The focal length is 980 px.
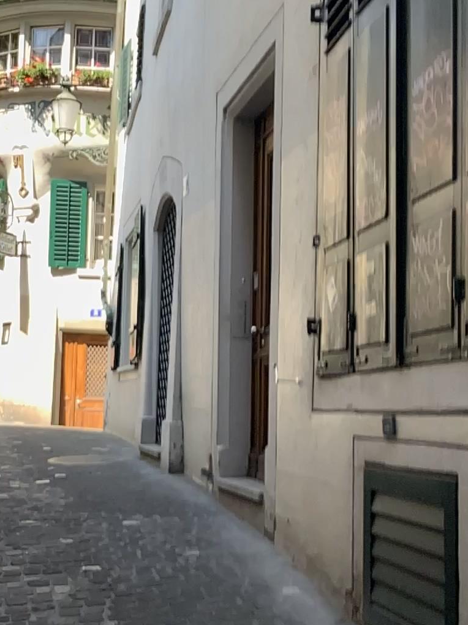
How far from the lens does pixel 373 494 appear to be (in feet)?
12.8

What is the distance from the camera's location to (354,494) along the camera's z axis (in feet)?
13.3

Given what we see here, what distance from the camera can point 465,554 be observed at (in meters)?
3.08

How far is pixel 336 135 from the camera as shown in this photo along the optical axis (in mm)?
4547

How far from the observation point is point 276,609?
4.20 metres

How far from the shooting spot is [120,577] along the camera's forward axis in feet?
15.2

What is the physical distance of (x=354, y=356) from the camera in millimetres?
4208

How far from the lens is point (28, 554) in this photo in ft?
16.3
